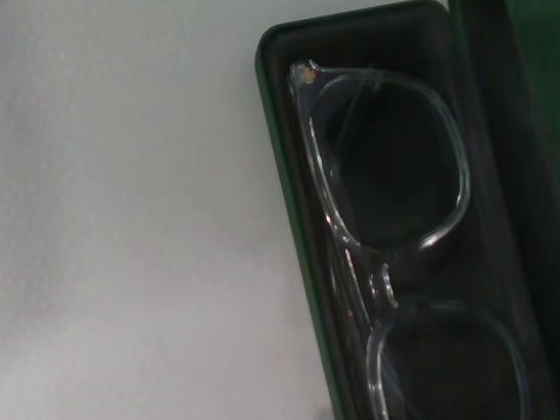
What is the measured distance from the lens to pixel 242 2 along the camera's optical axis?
219 millimetres

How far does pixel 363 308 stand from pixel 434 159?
5.5 cm

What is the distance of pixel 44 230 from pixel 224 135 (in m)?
0.067

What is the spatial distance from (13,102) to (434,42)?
14.2 cm

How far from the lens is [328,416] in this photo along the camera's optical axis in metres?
0.215

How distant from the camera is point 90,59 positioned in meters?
0.211

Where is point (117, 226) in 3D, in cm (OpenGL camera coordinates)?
(-5.5, -0.5, -20.8)

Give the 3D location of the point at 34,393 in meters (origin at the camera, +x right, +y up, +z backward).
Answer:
(-0.078, -0.059, -0.199)

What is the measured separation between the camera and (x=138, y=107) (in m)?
0.212

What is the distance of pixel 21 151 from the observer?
0.672 ft

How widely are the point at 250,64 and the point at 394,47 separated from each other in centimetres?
5.0

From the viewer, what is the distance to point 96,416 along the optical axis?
0.202 m

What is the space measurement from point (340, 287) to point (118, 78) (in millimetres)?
103

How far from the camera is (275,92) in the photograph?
0.203 m

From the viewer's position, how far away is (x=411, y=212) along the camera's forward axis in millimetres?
207

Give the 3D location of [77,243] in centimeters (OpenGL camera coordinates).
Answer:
(-6.7, -1.1, -20.5)

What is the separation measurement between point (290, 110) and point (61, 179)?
0.079 meters

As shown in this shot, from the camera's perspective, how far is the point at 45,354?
200mm
